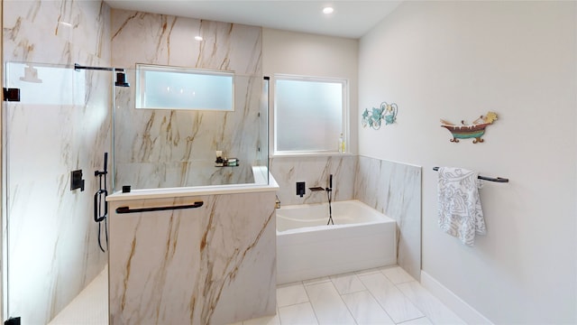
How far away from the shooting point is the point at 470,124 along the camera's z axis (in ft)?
5.87

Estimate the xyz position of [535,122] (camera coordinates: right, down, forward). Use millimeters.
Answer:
(1433, -232, 1399)

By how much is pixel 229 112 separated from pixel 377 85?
5.93 ft

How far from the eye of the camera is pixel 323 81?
11.2ft

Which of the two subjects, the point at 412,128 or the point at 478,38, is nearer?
the point at 478,38

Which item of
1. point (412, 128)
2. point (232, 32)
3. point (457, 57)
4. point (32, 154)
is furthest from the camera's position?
point (232, 32)

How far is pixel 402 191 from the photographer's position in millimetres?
2547

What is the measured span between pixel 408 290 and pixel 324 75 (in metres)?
2.67

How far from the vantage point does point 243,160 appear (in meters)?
2.52

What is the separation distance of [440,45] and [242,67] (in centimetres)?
213

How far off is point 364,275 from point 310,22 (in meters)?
2.91

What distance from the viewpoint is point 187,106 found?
273 cm

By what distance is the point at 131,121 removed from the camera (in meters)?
2.26

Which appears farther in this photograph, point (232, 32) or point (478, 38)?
point (232, 32)

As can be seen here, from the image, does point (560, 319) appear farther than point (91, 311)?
No

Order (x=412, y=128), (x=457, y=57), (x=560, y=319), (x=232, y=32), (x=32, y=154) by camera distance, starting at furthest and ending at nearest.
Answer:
(x=232, y=32), (x=412, y=128), (x=457, y=57), (x=32, y=154), (x=560, y=319)

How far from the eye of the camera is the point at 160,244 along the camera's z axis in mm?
1671

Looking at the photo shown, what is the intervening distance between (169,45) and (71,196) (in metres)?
1.88

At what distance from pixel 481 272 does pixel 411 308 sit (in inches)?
23.8

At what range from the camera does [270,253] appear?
1862 mm

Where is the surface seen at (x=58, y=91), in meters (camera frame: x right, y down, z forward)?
(-1.74, -0.53, 1.83)

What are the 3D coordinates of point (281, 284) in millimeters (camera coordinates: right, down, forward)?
(-65, 1170, 2314)

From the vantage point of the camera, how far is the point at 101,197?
244 centimetres
